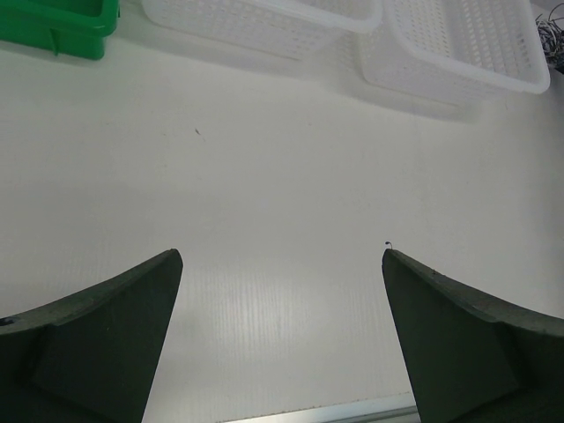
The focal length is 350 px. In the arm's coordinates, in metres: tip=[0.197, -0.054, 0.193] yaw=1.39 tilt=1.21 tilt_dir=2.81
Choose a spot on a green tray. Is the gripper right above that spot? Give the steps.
Green tray: at (69, 26)
Going straight down, the gripper lands at: (207, 291)
Error right in the picture ~ -0.133 m
Error up in the picture ~ 0.200 m
Picture right, in the arm's axes = (cos(yaw), sin(yaw)) = (cos(1.39), sin(1.39)) = (0.180, 0.984)
Picture up, in the arm's axes = (-sin(yaw), cos(yaw)) = (-0.984, 0.180)
Move = error right * picture right + error up * picture up = -0.133 * (0.180, 0.984) + 0.200 * (-0.984, 0.180) = (-0.221, -0.095) m
Target = tip + move = (0.197, -0.054) + (-0.221, -0.095) = (-0.024, -0.149) m
Length of the move = sqrt((-0.221)**2 + (-0.095)**2) = 0.241 m
Lined up (within 0.02 m)? 0.241 >= 0.02, so no
